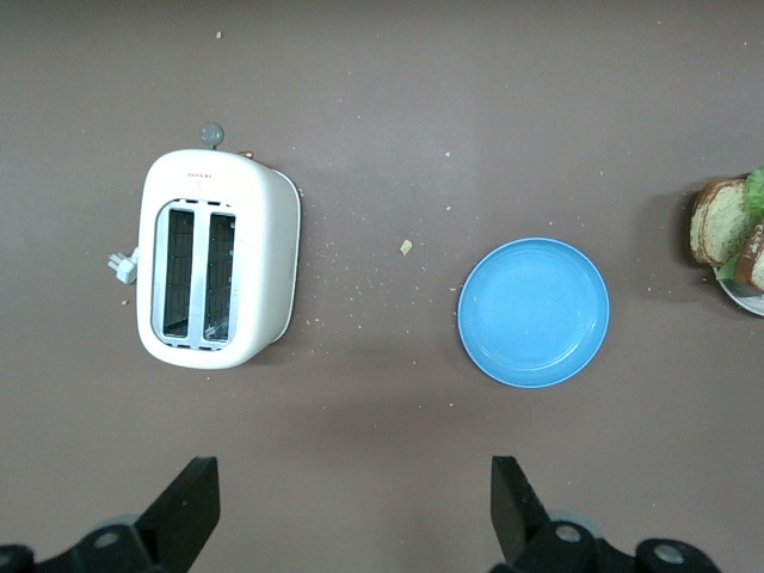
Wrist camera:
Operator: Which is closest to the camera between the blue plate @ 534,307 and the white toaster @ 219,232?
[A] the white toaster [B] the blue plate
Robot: [A]
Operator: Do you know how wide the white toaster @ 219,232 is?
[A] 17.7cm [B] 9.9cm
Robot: [A]
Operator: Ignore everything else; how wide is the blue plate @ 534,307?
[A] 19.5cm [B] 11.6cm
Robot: [A]
